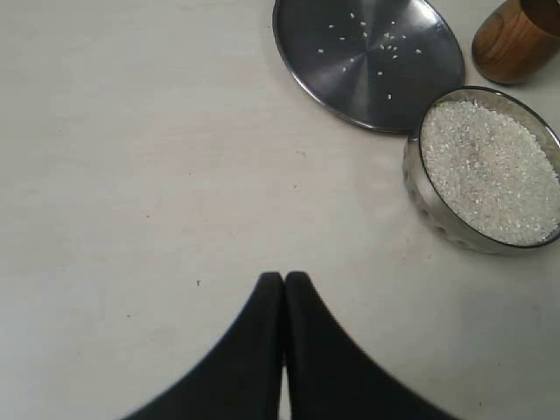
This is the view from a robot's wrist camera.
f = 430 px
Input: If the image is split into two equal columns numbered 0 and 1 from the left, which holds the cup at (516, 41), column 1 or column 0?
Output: column 1
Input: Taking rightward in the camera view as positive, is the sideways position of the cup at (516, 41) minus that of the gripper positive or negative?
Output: positive
